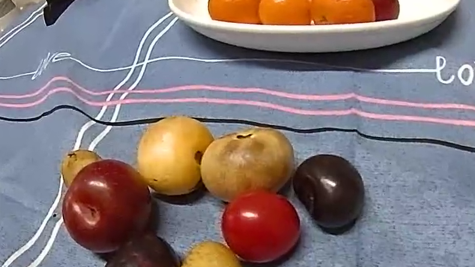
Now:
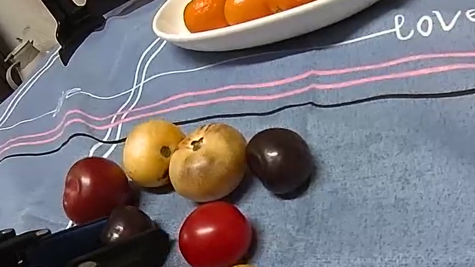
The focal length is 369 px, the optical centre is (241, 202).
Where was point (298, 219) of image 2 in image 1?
[347, 259]
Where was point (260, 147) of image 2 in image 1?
[315, 172]
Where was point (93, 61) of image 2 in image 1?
[84, 26]
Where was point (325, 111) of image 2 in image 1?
[371, 143]
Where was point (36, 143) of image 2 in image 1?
[11, 106]
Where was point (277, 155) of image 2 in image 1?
[337, 186]
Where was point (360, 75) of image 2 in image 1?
[404, 111]
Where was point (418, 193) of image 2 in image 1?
[469, 250]
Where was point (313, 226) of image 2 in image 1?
out of view
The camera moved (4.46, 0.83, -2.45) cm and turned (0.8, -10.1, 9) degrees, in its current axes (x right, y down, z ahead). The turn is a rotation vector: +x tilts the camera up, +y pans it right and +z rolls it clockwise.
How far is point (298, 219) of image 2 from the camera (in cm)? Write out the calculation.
In image 1: (347, 259)
Lens distortion: small
Without the rotation = (347, 259) rotated by (-0.8, 10.1, -9) degrees = (431, 245)
Parallax in x = 431 − 298 = 133 px
Pixels from centre = 431 − 241 = 190 px
Depth = (focal length × move right − pixels from centre × move ahead) / parallax = (369 × 4.46 − 190 × (-2.45)) / 133 = (1645.74 − (-465.5)) / 133 = 2111.24 / 133 = 15.9 cm
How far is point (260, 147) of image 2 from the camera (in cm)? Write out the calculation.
In image 1: (315, 172)
Lens distortion: small
Without the rotation = (315, 172) rotated by (-0.8, 10.1, -9) degrees = (380, 159)
Parallax in x = 380 − 260 = 120 px
Pixels from centre = 380 − 241 = 139 px
Depth = (focal length × move right − pixels from centre × move ahead) / parallax = (369 × 4.46 − 139 × (-2.45)) / 120 = (1645.74 − (-340.55)) / 120 = 1986.29 / 120 = 16.6 cm
